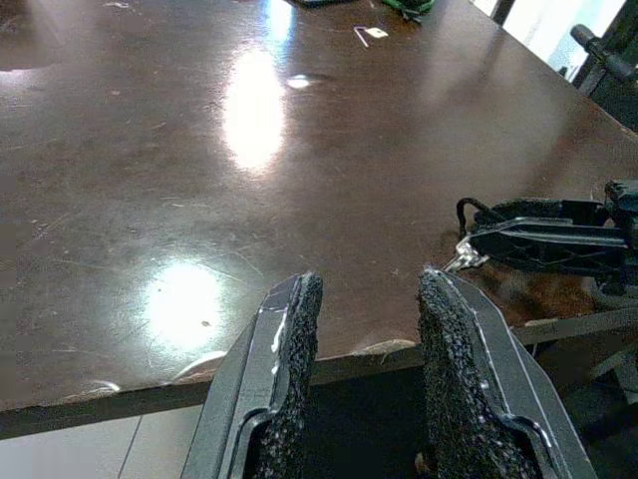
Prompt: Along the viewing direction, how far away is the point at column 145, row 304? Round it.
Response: That's 18 centimeters.

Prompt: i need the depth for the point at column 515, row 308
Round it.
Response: It's roughly 22 centimeters from the lens.

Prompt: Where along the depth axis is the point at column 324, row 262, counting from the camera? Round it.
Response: 22 centimeters or so.

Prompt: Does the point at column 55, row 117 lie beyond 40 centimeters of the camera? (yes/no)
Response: No.

